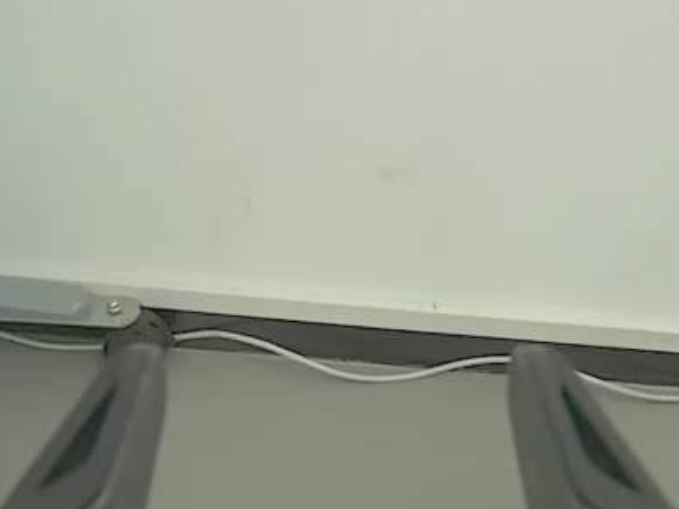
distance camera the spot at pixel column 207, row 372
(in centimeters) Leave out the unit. 72.5
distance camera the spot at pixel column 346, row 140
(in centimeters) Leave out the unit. 65.6
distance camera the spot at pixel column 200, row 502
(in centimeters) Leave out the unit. 61.2
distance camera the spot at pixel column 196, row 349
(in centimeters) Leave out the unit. 74.6
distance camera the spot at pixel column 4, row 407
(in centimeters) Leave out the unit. 66.8
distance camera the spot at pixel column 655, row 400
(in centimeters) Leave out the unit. 75.1
